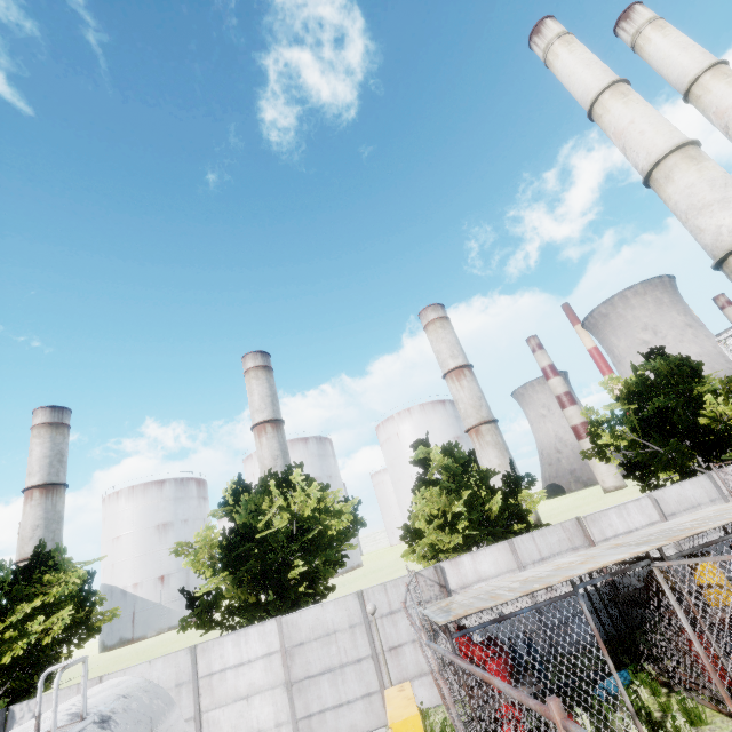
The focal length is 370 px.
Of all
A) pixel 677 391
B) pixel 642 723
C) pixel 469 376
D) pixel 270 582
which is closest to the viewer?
pixel 642 723

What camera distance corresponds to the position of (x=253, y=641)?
1238 centimetres

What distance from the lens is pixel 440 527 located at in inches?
589

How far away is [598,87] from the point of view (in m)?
22.1

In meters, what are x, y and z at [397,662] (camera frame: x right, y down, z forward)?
(1.04, 9.78, 12.05)

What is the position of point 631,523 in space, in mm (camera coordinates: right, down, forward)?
(9968, 5895, 13719)

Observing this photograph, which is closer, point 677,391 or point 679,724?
point 679,724

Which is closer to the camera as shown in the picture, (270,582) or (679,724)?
(679,724)

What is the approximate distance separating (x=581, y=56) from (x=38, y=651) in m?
41.8

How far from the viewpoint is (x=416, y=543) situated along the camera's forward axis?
1588 centimetres

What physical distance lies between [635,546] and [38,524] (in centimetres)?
7791

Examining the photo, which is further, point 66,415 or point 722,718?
point 66,415

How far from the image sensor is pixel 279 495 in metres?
17.5

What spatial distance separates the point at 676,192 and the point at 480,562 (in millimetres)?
20769

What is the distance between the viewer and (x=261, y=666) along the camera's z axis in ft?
39.7

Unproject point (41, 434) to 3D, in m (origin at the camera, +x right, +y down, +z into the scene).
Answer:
(-56.01, 11.75, 63.22)

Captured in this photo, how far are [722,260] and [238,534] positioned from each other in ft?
86.5

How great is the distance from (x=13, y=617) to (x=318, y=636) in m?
11.1

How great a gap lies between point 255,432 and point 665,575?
5972 cm

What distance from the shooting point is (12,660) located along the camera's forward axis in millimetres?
12859

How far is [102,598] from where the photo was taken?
17.5 m

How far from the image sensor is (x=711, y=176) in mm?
17875

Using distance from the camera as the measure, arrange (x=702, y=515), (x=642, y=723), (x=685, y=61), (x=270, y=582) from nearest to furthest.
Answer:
(x=642, y=723), (x=702, y=515), (x=270, y=582), (x=685, y=61)
